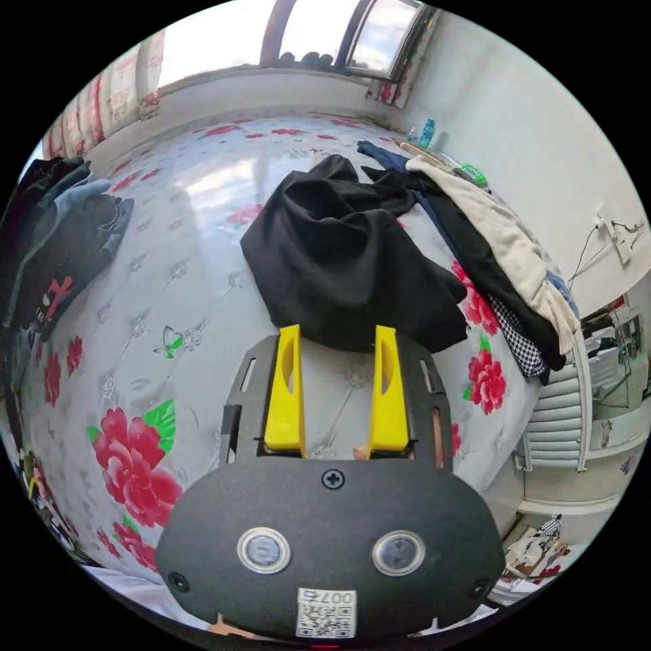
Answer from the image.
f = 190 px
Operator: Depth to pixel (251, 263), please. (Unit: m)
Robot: 0.247 metres
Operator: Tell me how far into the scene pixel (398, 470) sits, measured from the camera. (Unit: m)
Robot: 0.044 metres
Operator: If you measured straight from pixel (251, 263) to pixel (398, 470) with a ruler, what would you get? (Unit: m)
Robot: 0.275 metres
